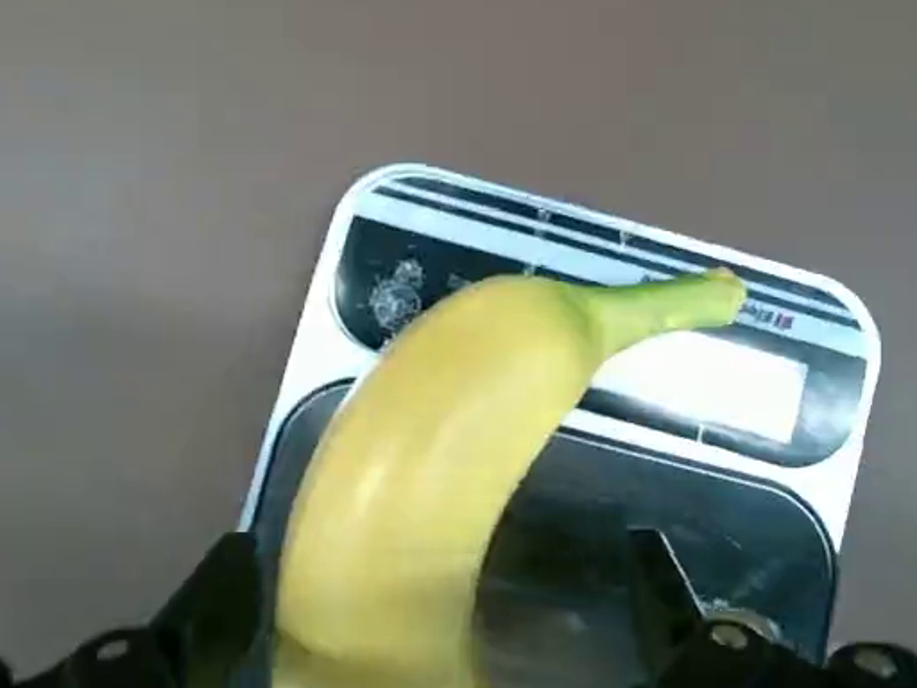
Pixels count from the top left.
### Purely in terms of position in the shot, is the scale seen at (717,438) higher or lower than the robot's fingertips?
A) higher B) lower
A

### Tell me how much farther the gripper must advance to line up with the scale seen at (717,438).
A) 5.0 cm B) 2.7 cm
B

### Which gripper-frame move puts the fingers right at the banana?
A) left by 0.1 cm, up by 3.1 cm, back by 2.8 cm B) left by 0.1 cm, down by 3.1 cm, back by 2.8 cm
A

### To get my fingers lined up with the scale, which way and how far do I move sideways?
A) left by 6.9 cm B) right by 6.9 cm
B

